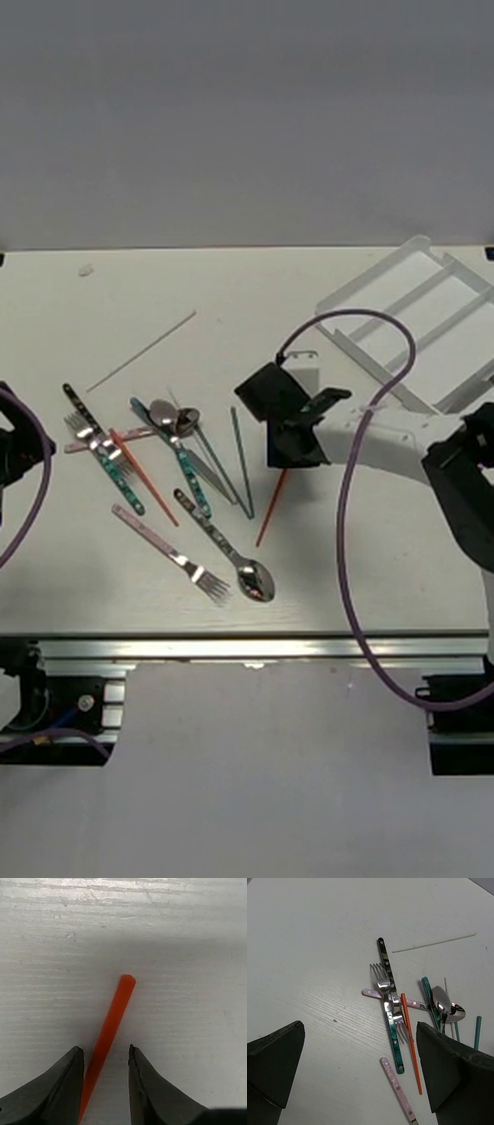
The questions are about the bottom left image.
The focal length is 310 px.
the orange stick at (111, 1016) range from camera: 0.15 meters
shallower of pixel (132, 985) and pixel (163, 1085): pixel (163, 1085)
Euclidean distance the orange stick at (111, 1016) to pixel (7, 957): 0.05 meters
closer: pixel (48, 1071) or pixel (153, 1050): pixel (48, 1071)
